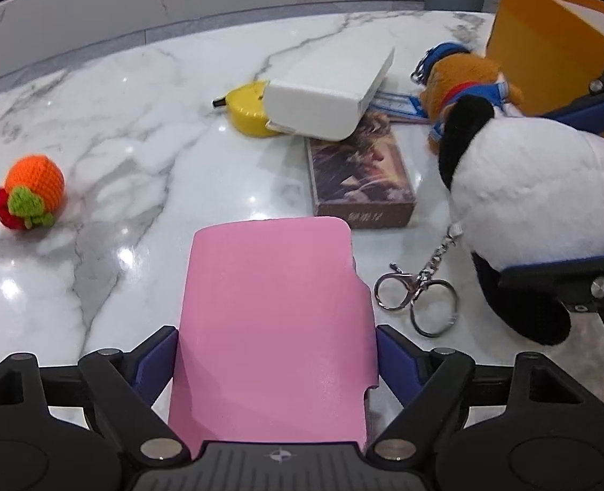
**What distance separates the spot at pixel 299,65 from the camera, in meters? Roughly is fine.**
0.24

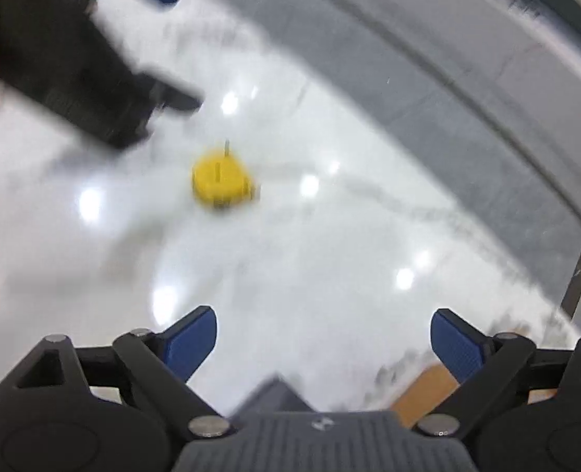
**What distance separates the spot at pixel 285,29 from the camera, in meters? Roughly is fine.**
1.18

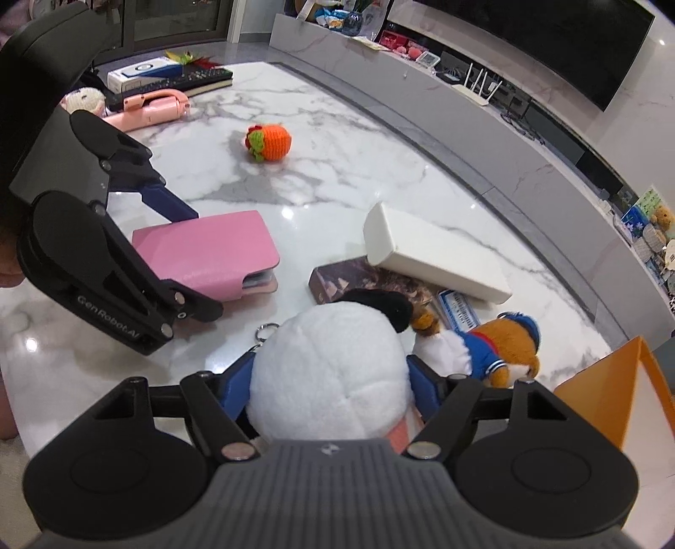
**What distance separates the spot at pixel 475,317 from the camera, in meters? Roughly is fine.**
0.28

